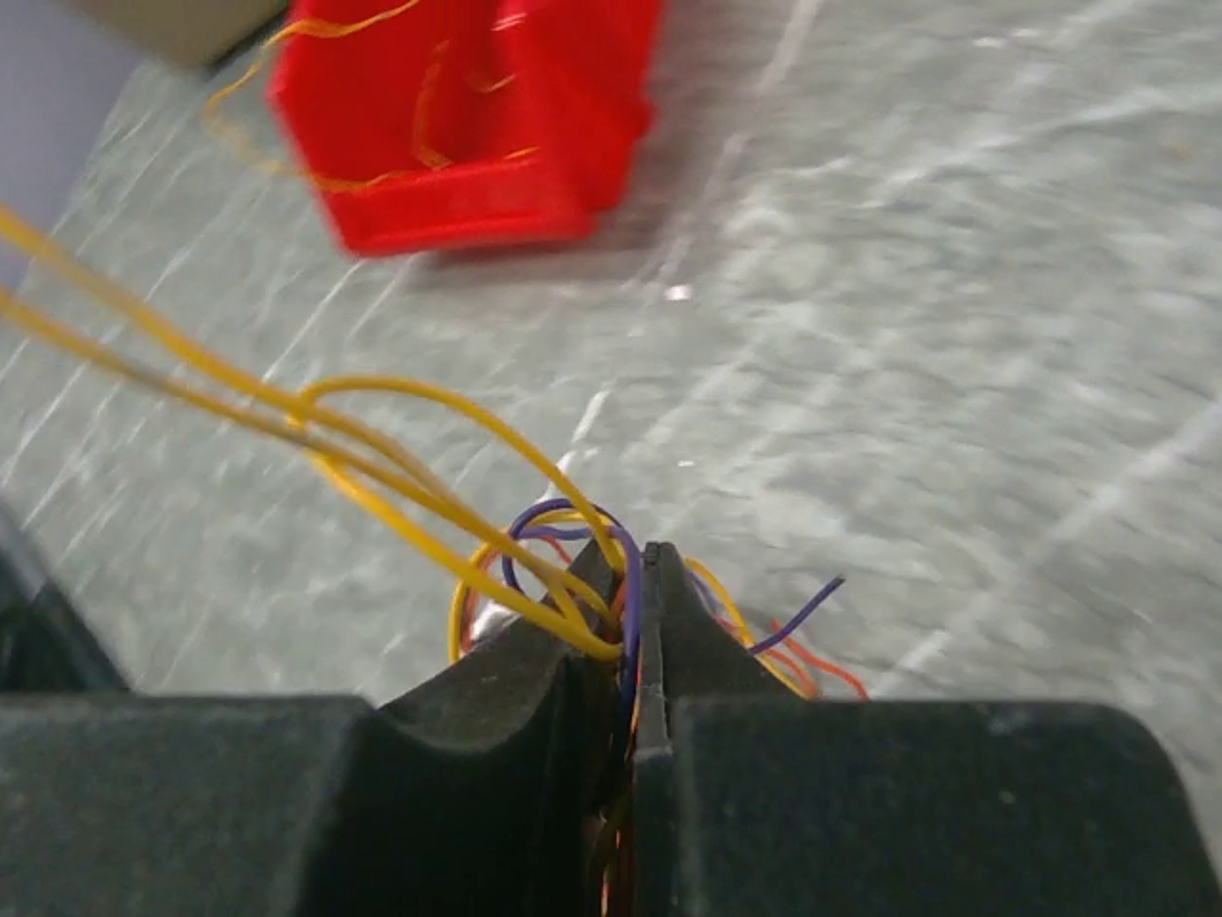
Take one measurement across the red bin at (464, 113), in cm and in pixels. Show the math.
Actual size ~ 13.5 cm
Opposite edges: (285, 127), (646, 127)
Apparent size = 646 - 285 = 361 px
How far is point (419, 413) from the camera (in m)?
0.328
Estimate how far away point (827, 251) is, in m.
0.258
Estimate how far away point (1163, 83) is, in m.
0.222
